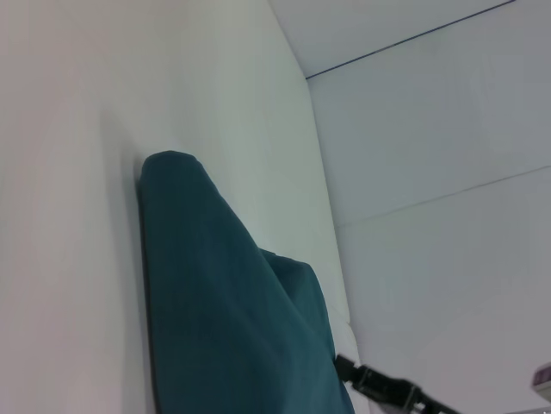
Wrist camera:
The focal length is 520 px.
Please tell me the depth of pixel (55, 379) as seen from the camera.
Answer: about 23.0 cm
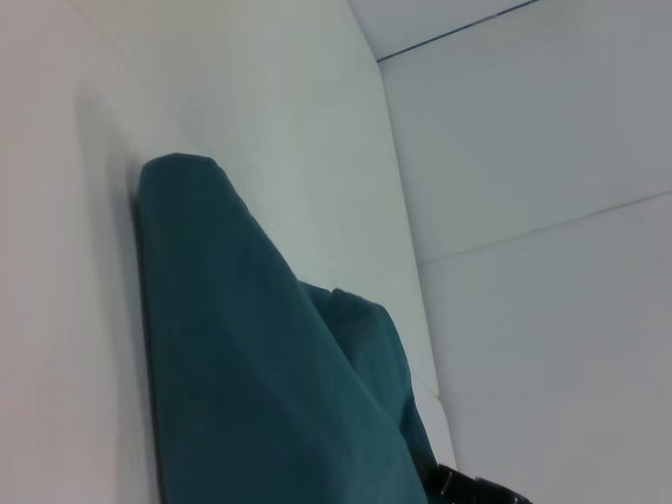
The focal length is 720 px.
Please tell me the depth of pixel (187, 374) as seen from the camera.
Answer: about 30.2 cm
